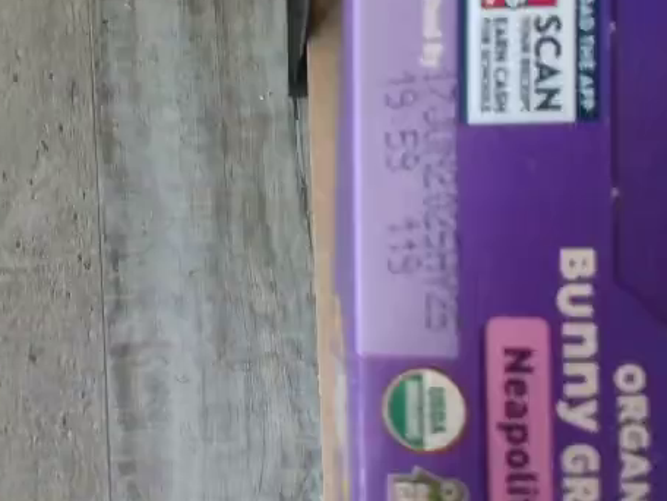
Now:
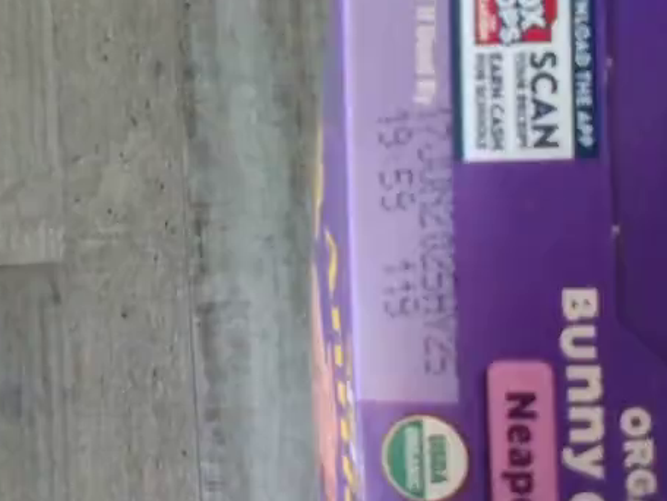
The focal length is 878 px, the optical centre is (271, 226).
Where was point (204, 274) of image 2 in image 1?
[120, 312]
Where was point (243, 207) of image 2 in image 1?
[164, 239]
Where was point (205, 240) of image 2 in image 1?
[122, 276]
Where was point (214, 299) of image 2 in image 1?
[131, 340]
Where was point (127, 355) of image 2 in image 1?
[35, 401]
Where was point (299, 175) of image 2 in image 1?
[224, 204]
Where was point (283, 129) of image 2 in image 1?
[207, 155]
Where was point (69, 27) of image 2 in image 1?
out of view
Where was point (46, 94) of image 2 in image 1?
out of view
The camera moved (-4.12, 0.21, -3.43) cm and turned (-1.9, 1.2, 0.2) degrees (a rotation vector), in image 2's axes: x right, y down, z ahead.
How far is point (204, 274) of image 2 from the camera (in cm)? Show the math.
Match in image 1: (120, 312)
Lens distortion: small
Corrected for the turn = (120, 312) rotated by (1.9, -1.2, -0.2) degrees = (102, 284)
Disparity in x = 102 - 204 = -102 px
Pixels from centre = 102 - 271 = -169 px
Depth = (focal length * move right - pixels from centre * move ahead) / disparity = (878 * (-4.12) - (-169) * (-3.43)) / (-102) = (-3617.36 - 579.67) / (-102) = -4197.03 / (-102) = 41.1 cm
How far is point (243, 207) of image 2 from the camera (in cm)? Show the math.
Match in image 1: (164, 239)
Lens distortion: small
Corrected for the turn = (164, 239) rotated by (1.9, -1.2, -0.2) degrees = (145, 210)
Disparity in x = 145 - 243 = -98 px
Pixels from centre = 145 - 271 = -126 px
Depth = (focal length * move right - pixels from centre * move ahead) / disparity = (878 * (-4.12) - (-126) * (-3.43)) / (-98) = (-3617.36 - 432.18) / (-98) = -4049.54 / (-98) = 41.3 cm
